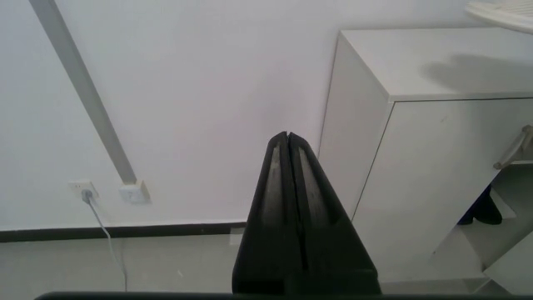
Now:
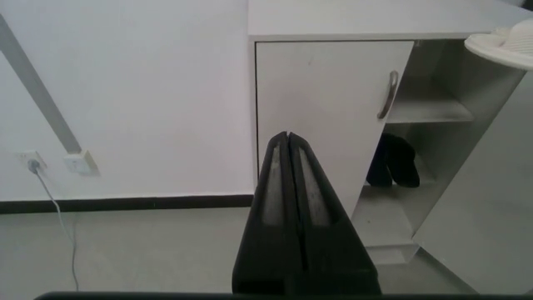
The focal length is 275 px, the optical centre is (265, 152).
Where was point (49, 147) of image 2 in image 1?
[105, 178]
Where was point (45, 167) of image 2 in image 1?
[97, 196]
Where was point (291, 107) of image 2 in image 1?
[410, 162]
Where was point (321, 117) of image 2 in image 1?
[437, 169]
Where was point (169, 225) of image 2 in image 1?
[220, 251]
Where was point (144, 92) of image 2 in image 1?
[212, 125]
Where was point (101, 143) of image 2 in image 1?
[159, 174]
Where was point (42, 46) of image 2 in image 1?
[115, 83]
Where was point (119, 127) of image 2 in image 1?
[180, 158]
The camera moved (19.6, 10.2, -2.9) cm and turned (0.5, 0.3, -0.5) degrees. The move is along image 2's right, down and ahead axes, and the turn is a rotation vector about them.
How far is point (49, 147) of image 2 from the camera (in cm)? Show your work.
In image 1: (105, 178)
Lens distortion: small
Without the rotation = (105, 178) rotated by (-0.5, -0.3, 0.5) degrees = (103, 179)
Disparity in x = 103 - 49 = 54 px
Pixels from centre = 103 - 265 = -162 px
Depth = (focal length × move right - pixels from centre × move ahead) / disparity = (275 × 19.6 - (-162) × (-2.9)) / 54 = (5390 - 469.8) / 54 = 4920.2 / 54 = 91.1 cm
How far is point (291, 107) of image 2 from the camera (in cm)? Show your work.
In image 1: (410, 162)
Lens distortion: small
Without the rotation = (410, 162) rotated by (-0.5, -0.3, 0.5) degrees = (408, 166)
Disparity in x = 408 - 291 = 117 px
Pixels from centre = 408 - 265 = 143 px
Depth = (focal length × move right - pixels from centre × move ahead) / disparity = (275 × 19.6 - 143 × (-2.9)) / 117 = (5390 - (-414.7)) / 117 = 5804.7 / 117 = 49.6 cm
